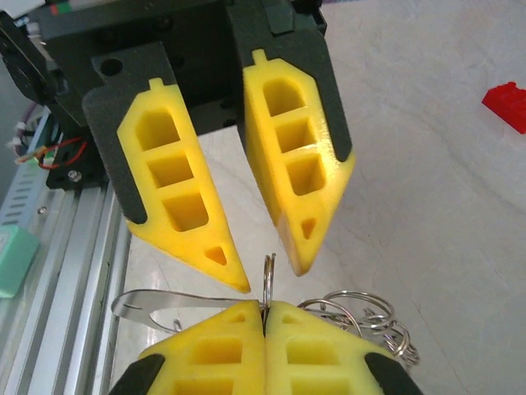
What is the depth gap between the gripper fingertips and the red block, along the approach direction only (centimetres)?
Around 31.8 cm.
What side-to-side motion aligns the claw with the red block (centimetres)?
Right by 28.3 cm.
